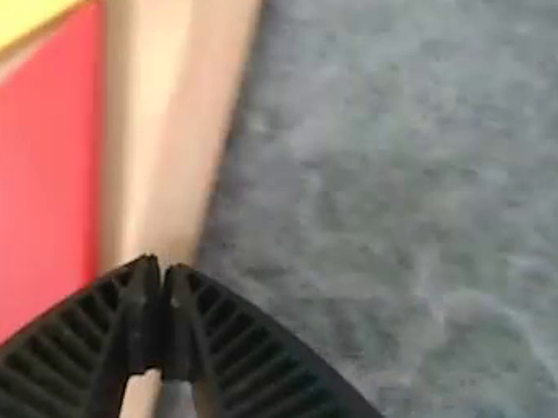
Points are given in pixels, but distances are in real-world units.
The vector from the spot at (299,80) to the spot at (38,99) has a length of 2 inches.
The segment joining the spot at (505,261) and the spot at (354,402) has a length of 2 inches.
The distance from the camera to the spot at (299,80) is 5 inches.
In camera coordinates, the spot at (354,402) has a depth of 4 inches.
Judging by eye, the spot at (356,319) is 5 inches from the camera.
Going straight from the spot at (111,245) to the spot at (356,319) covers 2 inches.
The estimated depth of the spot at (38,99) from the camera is 5 inches.
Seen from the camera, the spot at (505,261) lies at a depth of 5 inches.
